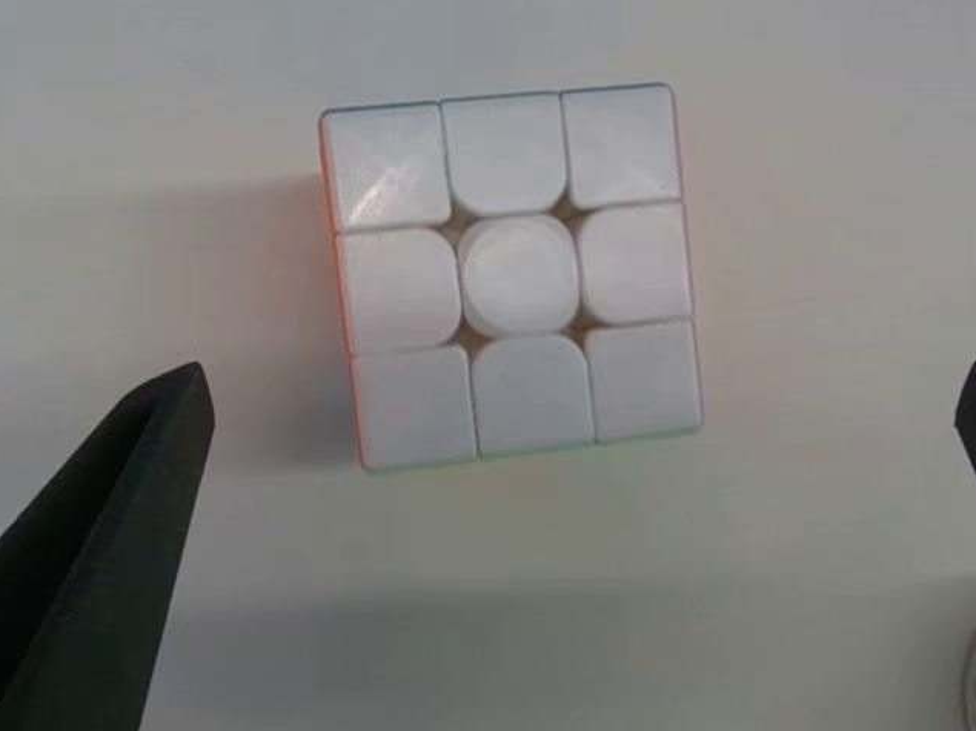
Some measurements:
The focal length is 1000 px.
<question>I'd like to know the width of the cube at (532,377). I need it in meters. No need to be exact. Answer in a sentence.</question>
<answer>From the image, the width of the cube at (532,377) is estimated at 0.02 m.</answer>
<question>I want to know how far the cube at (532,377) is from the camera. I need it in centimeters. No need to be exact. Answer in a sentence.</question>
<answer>The range from the camera to the cube at (532,377) is 16 cm.</answer>
